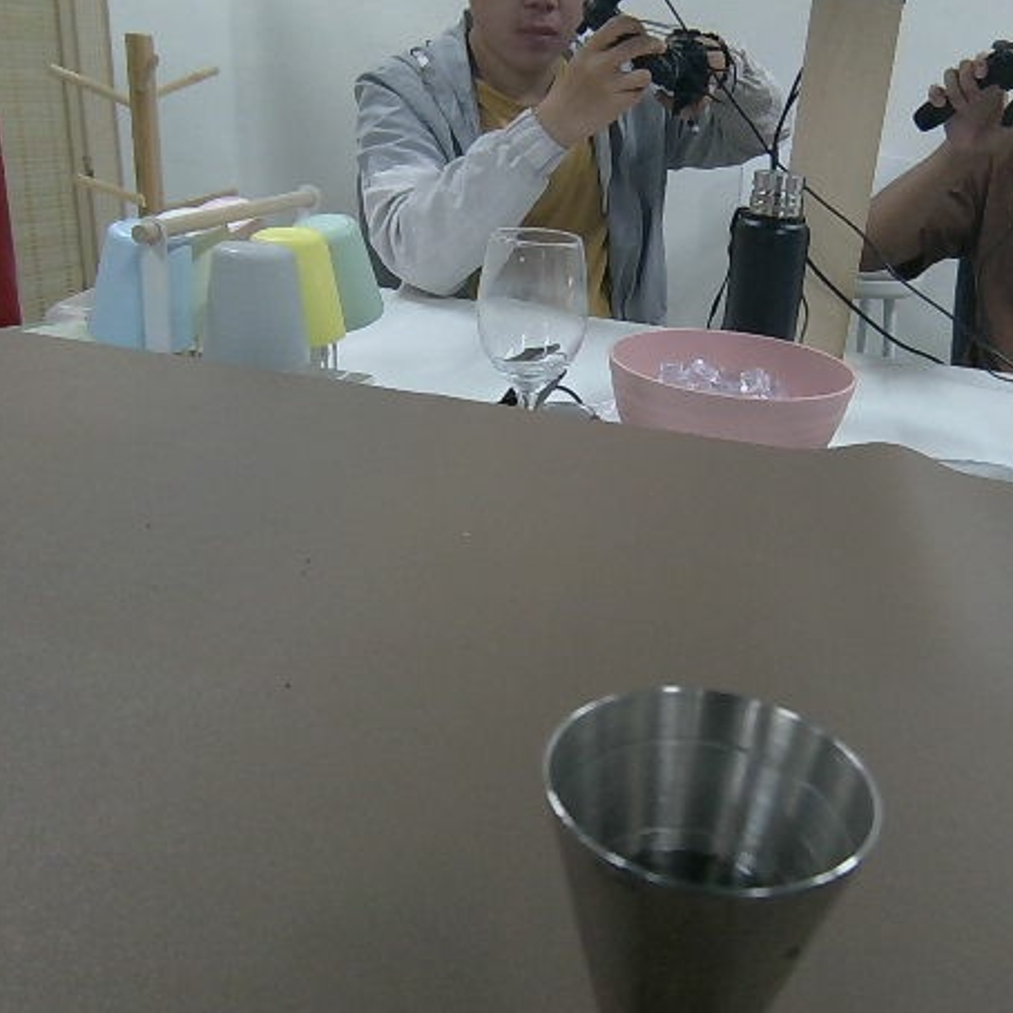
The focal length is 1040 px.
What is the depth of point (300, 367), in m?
0.771
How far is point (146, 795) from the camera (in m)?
0.297
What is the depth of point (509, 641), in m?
0.393
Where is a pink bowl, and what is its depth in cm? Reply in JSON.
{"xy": [797, 364], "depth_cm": 87.2}
